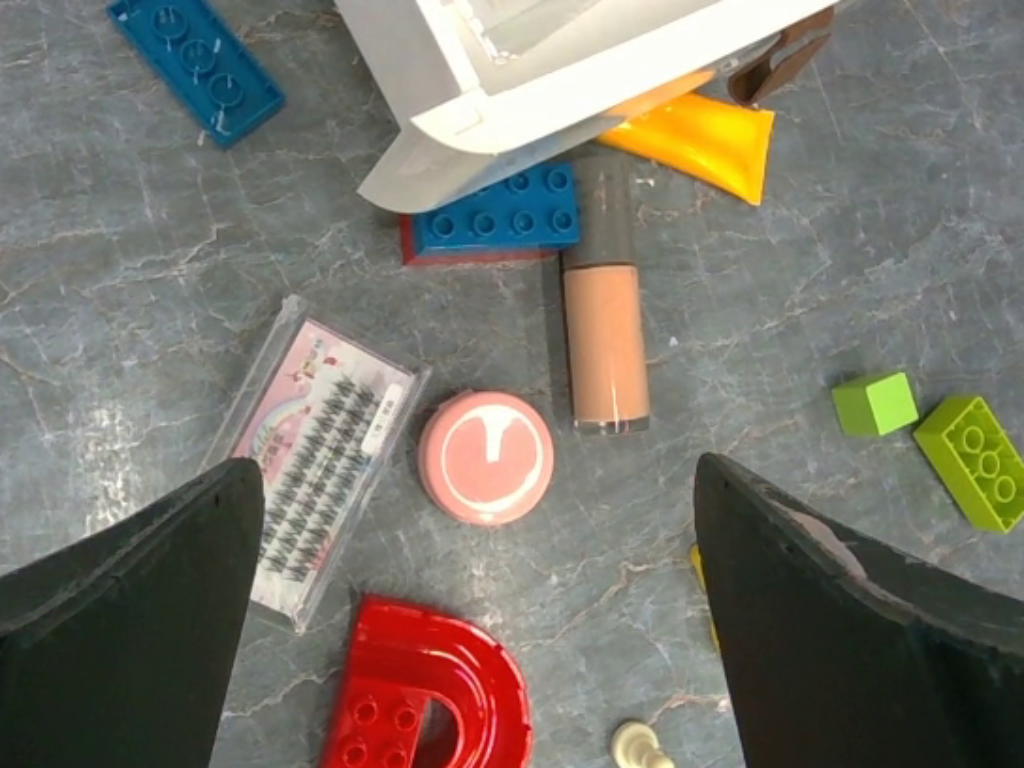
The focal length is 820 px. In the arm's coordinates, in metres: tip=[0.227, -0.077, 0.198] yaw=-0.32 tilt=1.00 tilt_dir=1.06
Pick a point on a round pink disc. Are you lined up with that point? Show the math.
Round pink disc: at (486, 452)
Spot straight below the gripper: (347, 457)
Error right in the image ~ 0.054 m
Error up in the image ~ 0.002 m
Image right, in the arm's axes = (cos(yaw), sin(yaw)) = (cos(-0.32), sin(-0.32)) = (0.949, -0.315)
Image up, in the arm's axes = (-sin(yaw), cos(yaw)) = (0.315, 0.949)
Move = error right * image right + error up * image up = 0.054 * (0.949, -0.315) + 0.002 * (0.315, 0.949) = (0.052, -0.015) m
Target = tip + move = (0.227, -0.077) + (0.052, -0.015) = (0.279, -0.092) m
Distance to move = sqrt(0.052**2 + (-0.015)**2) = 0.054 m
Lined up (within 0.02 m)? 0.054 >= 0.02, so no
